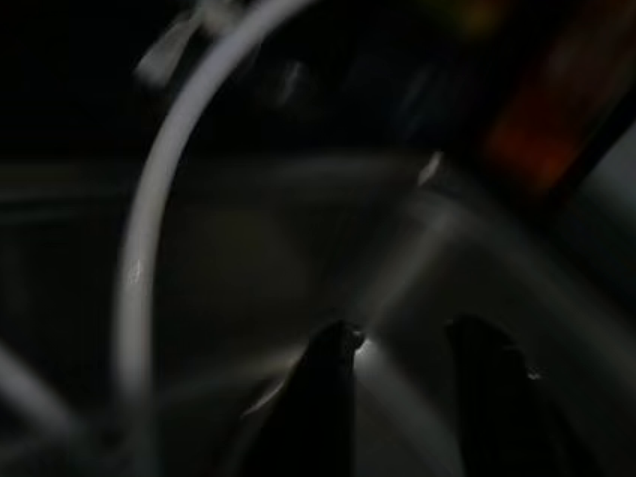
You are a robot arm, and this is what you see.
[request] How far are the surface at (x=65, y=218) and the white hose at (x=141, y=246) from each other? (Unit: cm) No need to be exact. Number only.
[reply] 4
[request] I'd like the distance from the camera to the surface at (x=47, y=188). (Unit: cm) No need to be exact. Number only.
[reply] 26
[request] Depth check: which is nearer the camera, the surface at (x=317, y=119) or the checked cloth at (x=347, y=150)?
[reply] Not visible
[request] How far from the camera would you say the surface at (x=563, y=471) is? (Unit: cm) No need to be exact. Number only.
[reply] 7
